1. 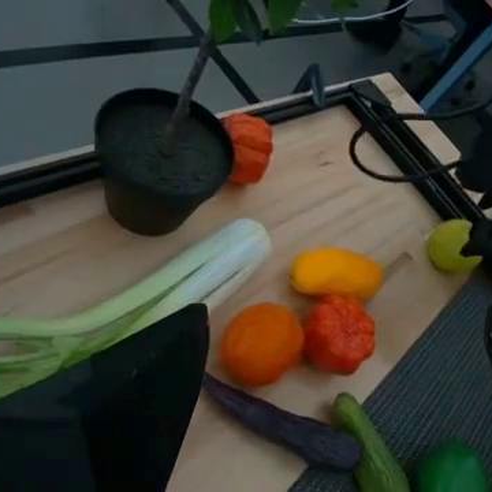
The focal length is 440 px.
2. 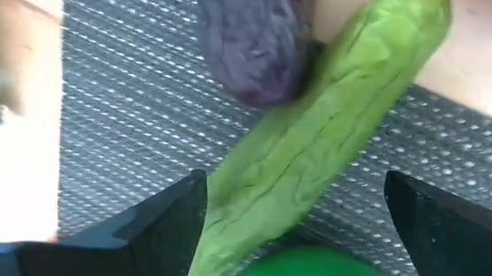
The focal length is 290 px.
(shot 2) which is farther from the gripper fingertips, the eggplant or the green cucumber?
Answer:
The eggplant.
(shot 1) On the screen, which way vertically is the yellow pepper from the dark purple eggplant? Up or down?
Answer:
Up.
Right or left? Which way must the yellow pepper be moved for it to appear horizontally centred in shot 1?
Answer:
Left.
